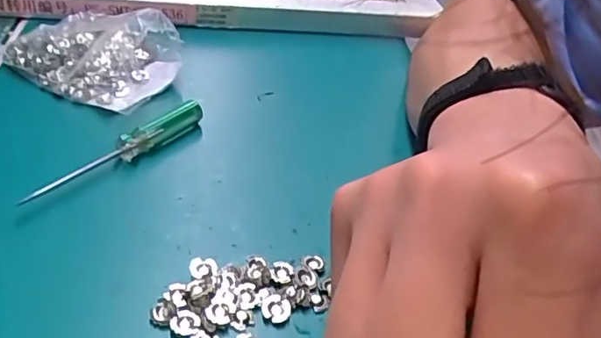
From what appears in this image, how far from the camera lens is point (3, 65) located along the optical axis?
35.0 cm

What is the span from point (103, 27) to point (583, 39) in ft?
1.00

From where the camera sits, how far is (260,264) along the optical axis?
0.820 feet

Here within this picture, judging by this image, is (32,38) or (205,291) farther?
(32,38)

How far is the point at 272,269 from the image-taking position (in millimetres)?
248

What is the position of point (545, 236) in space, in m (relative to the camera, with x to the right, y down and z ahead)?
(0.054, 0.015, 0.132)

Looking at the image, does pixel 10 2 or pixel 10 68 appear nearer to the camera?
pixel 10 68

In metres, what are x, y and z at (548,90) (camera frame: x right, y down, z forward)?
(0.101, -0.032, 0.241)

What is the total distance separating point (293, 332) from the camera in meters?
0.23

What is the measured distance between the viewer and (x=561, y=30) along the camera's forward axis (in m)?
0.33

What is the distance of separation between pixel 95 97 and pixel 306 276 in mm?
179

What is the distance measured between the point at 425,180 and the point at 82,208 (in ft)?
0.59

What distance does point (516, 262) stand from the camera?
5.25 inches

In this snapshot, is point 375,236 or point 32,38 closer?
point 375,236

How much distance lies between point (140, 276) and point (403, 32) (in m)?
0.32

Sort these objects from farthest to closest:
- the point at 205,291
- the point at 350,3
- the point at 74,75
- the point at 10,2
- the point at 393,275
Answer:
the point at 350,3
the point at 10,2
the point at 74,75
the point at 205,291
the point at 393,275

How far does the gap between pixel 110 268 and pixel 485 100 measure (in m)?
0.17

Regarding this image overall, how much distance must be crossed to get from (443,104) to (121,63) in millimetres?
218

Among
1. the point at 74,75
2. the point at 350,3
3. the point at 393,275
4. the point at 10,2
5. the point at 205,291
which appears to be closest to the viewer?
the point at 393,275

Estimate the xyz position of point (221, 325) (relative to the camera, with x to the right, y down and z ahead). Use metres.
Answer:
(-0.031, 0.060, 0.224)

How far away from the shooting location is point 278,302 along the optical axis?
234 millimetres

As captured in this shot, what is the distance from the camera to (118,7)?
0.42 metres

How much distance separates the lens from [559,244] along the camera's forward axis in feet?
0.43
